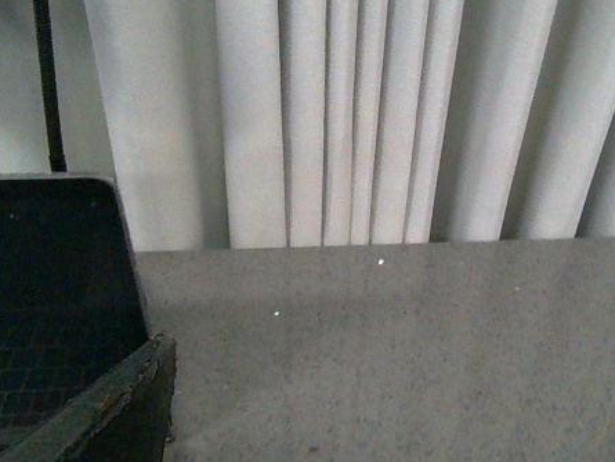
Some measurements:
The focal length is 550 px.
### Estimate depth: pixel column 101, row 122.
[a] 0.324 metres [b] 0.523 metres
[b] 0.523 metres

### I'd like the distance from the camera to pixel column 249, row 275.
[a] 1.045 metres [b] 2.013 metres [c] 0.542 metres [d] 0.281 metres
[c] 0.542 metres

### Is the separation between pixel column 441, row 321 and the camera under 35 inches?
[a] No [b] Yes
[b] Yes

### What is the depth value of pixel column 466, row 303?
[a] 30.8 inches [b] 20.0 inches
[b] 20.0 inches

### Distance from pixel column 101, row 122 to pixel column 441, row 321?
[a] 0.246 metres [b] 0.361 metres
[b] 0.361 metres

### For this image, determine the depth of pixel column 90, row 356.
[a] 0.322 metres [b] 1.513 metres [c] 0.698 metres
[a] 0.322 metres

